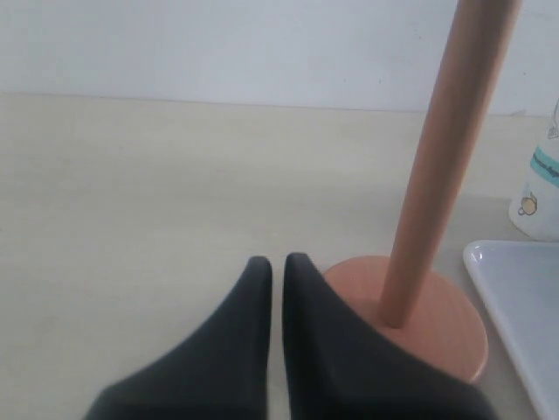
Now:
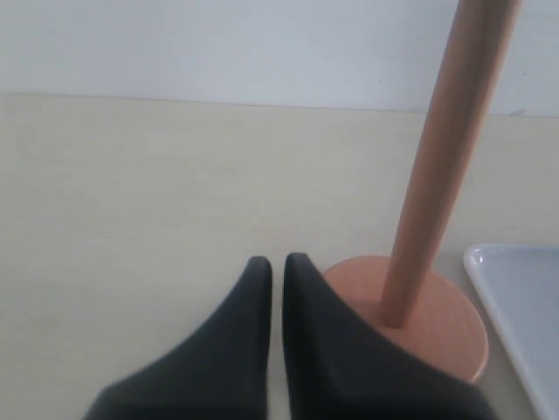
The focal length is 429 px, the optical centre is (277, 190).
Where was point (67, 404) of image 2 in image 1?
[67, 405]
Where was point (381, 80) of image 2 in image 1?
[380, 81]
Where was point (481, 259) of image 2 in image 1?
[481, 256]
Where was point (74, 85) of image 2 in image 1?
[74, 88]
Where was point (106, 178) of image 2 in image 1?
[105, 179]
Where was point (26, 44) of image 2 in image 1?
[26, 47]
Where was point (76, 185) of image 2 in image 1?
[76, 187]
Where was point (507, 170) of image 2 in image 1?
[506, 169]
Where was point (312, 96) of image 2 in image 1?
[311, 97]
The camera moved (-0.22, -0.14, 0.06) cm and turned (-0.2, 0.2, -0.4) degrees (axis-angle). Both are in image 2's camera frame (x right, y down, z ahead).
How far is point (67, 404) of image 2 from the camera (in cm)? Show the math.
Match in image 1: (67, 405)
Lens distortion: small
Corrected for the turn = (67, 405) rotated by (0.2, -0.2, 0.4) degrees = (64, 402)
Parallax in x = 64 - 67 = -3 px, too small to triangulate
Depth ≈ 27.5 cm
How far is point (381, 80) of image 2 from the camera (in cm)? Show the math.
Match in image 1: (380, 81)
Lens distortion: small
Corrected for the turn = (380, 81) rotated by (0.2, -0.2, 0.4) degrees = (379, 80)
Parallax in x = 379 - 381 = -2 px, too small to triangulate
Depth ≈ 65.4 cm
